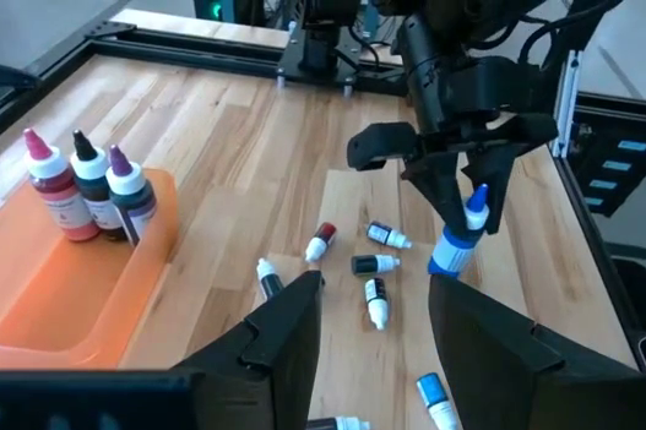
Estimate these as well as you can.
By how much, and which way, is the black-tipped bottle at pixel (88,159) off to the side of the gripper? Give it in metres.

Left by 0.229 m

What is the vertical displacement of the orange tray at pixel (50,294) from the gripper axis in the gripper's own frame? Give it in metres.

Down by 0.124 m

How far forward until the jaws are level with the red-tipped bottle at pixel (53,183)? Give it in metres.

0.229 m

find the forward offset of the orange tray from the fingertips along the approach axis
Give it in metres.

0.211 m

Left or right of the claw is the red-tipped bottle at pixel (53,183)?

Left

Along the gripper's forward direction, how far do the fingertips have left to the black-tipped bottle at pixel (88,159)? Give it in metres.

0.234 m

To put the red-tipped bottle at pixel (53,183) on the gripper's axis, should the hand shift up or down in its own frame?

Down

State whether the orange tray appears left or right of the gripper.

Left

